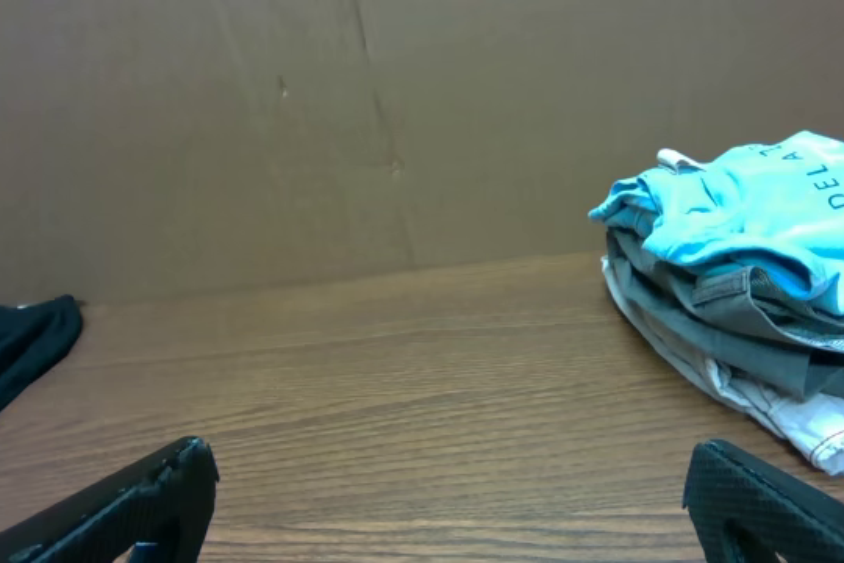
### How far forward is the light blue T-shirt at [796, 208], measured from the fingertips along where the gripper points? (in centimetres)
27.6 cm

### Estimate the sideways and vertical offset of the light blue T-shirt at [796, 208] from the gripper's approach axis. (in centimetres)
24.4 cm right / 3.1 cm down

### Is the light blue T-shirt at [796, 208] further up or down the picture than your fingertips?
up

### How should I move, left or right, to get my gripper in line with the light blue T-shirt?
right

